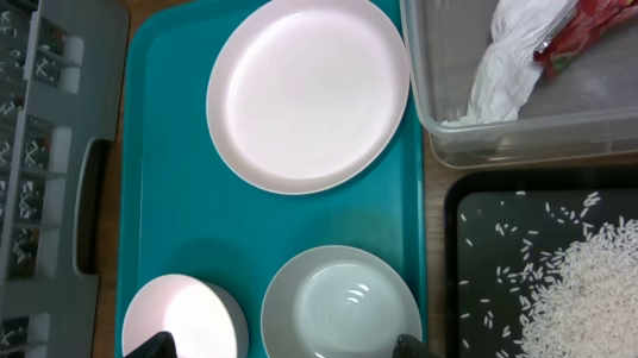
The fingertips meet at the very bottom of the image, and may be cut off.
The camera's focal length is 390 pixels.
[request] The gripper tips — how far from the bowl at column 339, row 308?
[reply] 23.7 centimeters
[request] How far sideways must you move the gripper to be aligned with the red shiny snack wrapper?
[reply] right: 19.2 centimeters
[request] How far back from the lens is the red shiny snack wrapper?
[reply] 25.0 centimeters
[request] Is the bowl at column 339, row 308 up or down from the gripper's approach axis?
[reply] down
